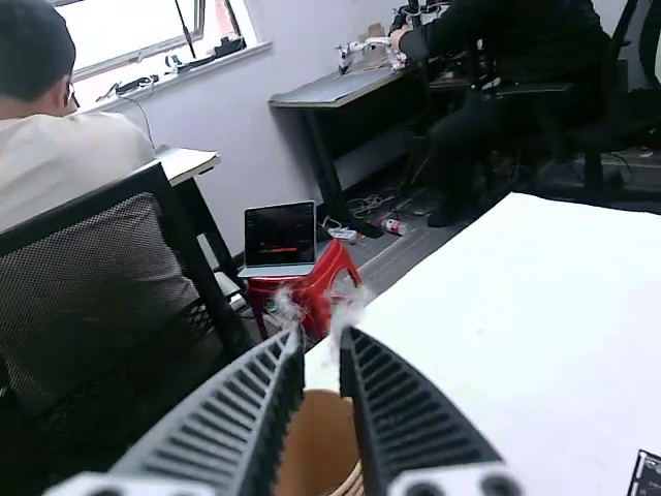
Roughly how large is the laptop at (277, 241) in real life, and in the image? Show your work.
Actual span ≈ 21.3 cm
Edges: (277, 206), (277, 276)
Apparent span = 276 − 206 = 70 px
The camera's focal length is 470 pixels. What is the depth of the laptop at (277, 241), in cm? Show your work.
Depth = focal length × actual span ÷ apparent span = 470 × 21.3 ÷ 70 = 143.0 cm
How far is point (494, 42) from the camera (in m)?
1.645
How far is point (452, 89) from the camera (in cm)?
193.5
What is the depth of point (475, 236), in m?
0.705
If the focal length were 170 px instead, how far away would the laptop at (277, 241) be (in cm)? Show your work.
Depth = focal length × actual span ÷ apparent span = 170 × 21.3 ÷ 70 = 51.7 cm
